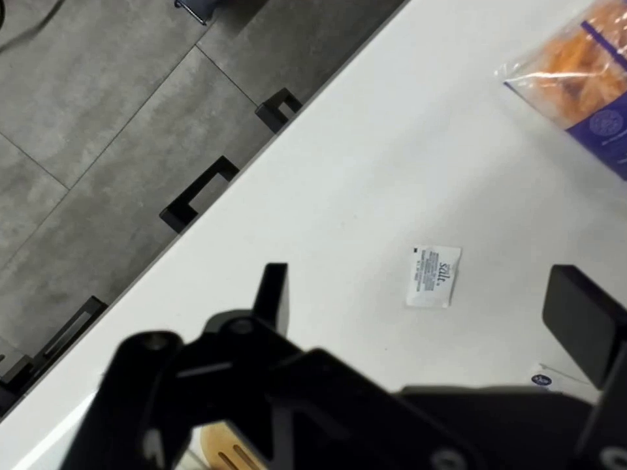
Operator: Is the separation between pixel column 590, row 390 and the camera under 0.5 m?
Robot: Yes
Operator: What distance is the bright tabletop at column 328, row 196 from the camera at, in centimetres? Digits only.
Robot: 25.4
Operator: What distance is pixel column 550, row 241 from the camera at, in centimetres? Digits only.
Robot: 26.1
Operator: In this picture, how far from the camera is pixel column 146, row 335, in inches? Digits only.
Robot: 4.3
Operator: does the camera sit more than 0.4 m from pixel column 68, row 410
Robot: No
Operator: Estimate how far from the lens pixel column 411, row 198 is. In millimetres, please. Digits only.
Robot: 254
